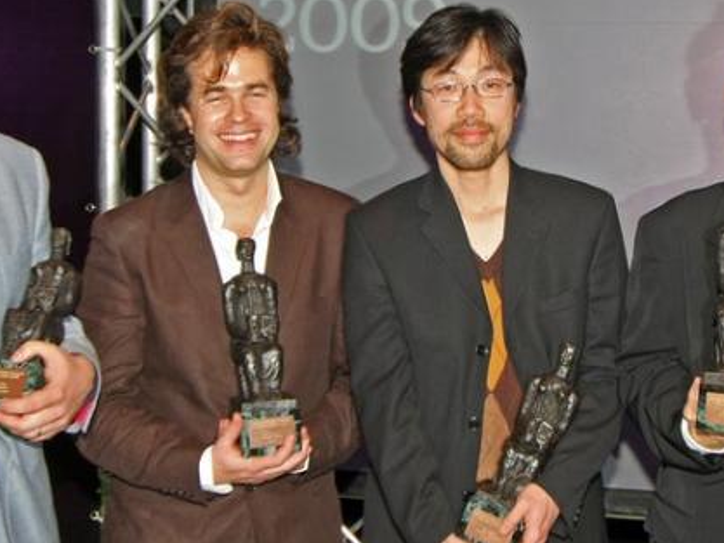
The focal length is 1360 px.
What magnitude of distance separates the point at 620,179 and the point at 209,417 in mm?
1632

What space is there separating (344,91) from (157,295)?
1.29 meters

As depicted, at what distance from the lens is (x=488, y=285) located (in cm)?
342

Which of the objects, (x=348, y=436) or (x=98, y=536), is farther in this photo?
(x=98, y=536)

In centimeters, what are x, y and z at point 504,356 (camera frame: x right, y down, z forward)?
(36, 22, 343)

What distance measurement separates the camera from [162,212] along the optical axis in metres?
3.54

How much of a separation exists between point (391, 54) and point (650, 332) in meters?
1.53

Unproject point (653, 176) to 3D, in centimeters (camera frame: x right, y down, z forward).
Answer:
(94, -31, 431)

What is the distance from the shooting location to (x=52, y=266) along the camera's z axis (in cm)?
323

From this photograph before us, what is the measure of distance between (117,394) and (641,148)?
186 centimetres

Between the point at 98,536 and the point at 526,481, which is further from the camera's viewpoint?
the point at 98,536

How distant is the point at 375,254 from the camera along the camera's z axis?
342 cm

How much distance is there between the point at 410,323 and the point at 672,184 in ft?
4.37

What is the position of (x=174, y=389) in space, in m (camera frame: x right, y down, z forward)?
(-0.48, 0.30, 3.52)

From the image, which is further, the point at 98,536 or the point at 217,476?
the point at 98,536

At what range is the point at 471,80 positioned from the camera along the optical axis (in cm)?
340

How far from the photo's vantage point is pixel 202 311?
3.48 m

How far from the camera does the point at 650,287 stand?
338 cm

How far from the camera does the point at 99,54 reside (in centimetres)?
434

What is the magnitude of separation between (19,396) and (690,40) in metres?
2.38

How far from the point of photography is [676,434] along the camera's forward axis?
3.17 meters
